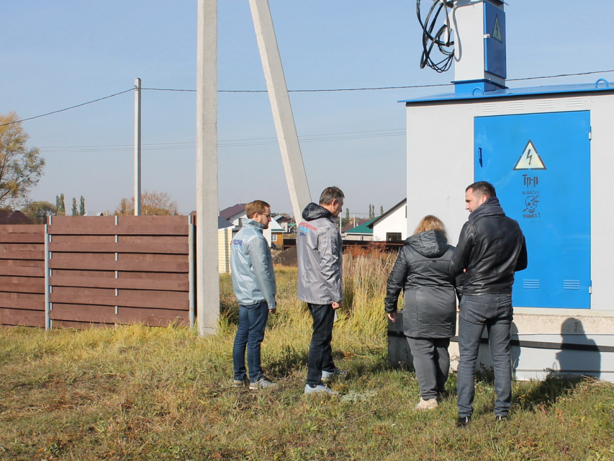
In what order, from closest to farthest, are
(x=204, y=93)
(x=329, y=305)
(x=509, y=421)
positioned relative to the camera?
(x=509, y=421) → (x=329, y=305) → (x=204, y=93)

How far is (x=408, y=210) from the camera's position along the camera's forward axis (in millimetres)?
8118

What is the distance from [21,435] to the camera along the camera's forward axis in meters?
6.06

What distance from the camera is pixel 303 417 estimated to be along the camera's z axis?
244 inches

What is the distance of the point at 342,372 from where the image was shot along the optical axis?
310 inches

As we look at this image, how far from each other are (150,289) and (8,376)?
283 centimetres

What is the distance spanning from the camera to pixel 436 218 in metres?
6.67

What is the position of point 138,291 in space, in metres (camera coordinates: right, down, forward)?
(-2.28, 0.84, 11.42)

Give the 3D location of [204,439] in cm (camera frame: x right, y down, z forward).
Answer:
(-71, 145, 567)

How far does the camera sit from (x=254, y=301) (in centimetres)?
732

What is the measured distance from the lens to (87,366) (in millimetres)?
9050

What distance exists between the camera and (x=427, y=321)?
636cm

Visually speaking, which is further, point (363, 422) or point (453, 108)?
point (453, 108)

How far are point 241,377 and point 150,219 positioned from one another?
4.14 m

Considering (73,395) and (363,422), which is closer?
(363,422)

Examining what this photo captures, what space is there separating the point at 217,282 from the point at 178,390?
11.1ft

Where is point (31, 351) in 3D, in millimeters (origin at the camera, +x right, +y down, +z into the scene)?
(-3312, 1484, 10246)

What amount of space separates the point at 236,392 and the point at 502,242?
2881 millimetres

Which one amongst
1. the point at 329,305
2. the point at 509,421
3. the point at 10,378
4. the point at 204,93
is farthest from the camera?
the point at 204,93

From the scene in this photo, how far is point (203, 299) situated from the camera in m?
10.4

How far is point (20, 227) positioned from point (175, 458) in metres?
8.57

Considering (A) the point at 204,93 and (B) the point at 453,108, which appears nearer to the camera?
(B) the point at 453,108

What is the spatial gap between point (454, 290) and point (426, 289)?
0.23 m
